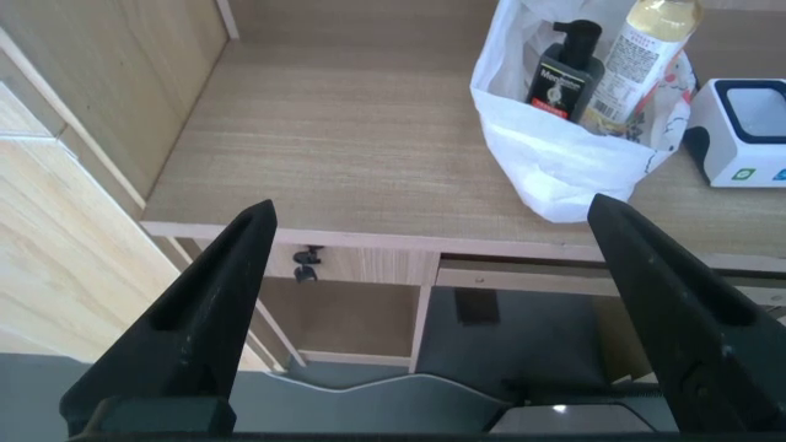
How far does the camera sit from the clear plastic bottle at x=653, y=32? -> approx. 39.2 centimeters
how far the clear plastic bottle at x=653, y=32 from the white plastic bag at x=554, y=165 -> approx. 17.0 centimeters
